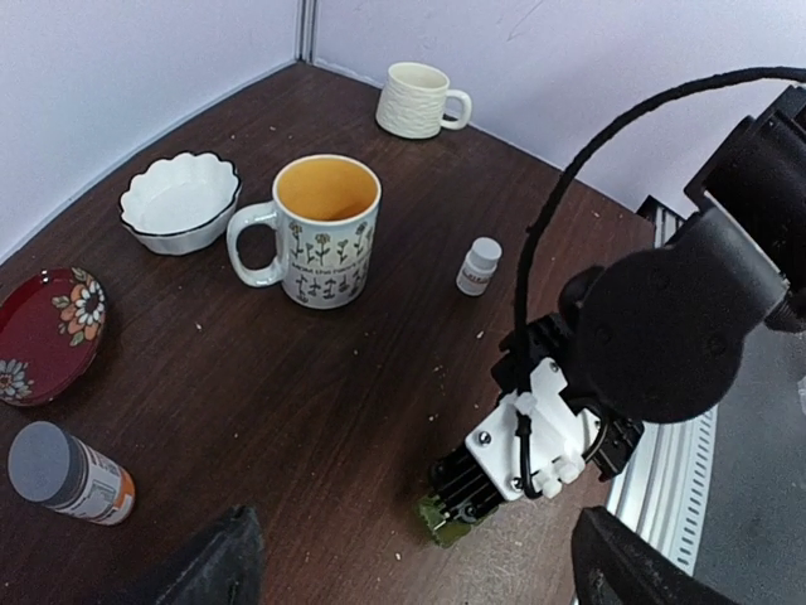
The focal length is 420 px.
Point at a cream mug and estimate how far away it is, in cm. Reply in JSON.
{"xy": [420, 98], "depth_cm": 53.2}
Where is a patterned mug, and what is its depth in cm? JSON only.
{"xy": [325, 226], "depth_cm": 30.2}
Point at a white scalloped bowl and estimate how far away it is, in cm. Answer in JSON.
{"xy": [180, 202], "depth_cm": 42.5}
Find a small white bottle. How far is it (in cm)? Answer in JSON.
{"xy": [479, 266], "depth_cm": 41.0}
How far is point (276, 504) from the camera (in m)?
0.295
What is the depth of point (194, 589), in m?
0.061
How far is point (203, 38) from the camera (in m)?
0.494
